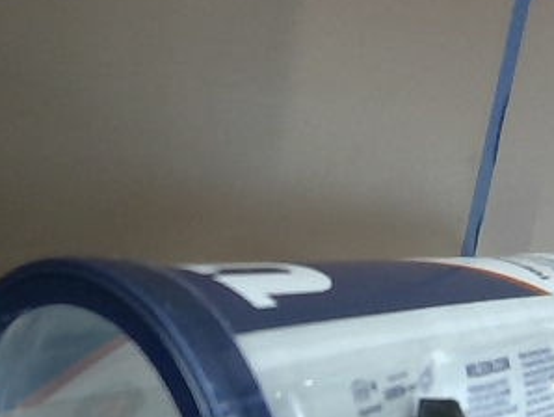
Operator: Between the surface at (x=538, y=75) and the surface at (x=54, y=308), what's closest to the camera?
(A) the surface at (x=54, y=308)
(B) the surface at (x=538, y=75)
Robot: (A)
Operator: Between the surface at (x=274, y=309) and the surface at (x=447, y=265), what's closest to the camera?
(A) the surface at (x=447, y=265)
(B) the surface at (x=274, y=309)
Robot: (B)
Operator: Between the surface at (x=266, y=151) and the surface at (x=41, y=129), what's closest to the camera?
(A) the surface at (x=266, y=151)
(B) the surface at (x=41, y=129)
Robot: (B)
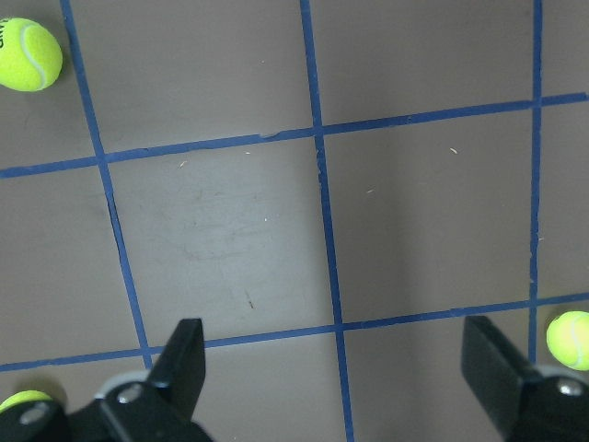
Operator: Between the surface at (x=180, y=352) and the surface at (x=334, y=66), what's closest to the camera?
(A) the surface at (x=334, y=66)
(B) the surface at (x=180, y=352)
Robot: (B)
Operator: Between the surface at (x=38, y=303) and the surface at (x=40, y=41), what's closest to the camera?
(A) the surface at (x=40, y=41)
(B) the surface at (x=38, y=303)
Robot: (A)
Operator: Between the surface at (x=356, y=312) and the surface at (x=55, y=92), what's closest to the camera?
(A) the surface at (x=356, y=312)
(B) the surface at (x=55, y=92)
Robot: (B)
